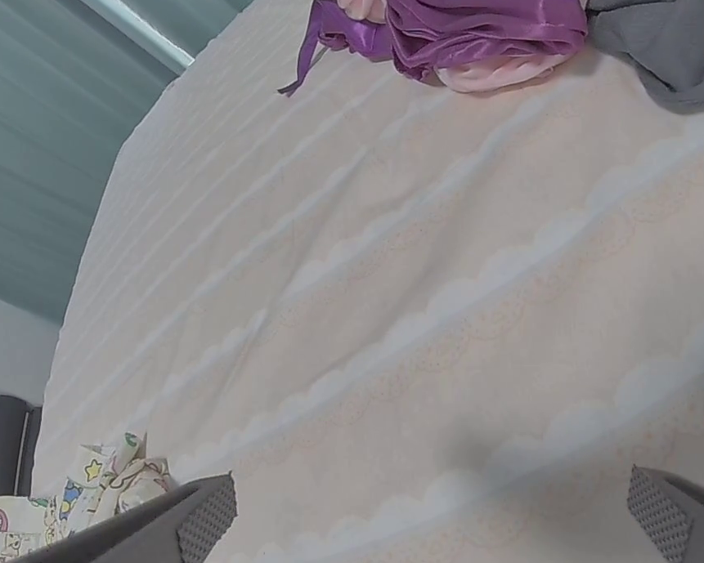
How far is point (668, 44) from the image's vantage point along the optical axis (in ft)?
0.448

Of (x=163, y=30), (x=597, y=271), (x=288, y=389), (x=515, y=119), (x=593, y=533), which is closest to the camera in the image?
(x=593, y=533)

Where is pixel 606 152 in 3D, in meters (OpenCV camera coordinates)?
(0.117, -0.060, 0.169)

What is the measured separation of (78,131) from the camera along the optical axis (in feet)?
4.990

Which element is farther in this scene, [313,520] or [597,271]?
[313,520]

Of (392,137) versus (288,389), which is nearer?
(288,389)

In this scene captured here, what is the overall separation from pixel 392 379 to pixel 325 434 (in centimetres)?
4.8

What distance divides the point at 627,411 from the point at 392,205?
0.176m

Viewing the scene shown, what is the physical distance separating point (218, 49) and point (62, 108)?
0.952 meters

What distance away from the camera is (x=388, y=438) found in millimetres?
187

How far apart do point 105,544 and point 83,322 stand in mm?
743

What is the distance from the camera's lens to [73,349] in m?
0.662

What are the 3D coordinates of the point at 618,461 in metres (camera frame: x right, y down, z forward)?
(0.088, 0.062, 0.119)

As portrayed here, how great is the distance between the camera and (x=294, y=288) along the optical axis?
0.933 feet

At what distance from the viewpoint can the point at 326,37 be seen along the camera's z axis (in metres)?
0.415

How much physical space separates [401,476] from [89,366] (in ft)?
1.766

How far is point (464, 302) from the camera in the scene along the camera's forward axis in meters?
0.190

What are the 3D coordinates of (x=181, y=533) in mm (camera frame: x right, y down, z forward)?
(-34, 48, 74)

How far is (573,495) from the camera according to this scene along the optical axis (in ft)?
0.409

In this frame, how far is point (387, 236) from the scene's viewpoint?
24.6 centimetres

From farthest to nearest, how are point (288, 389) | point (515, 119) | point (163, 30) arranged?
point (163, 30), point (288, 389), point (515, 119)

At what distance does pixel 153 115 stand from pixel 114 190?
26.3 cm
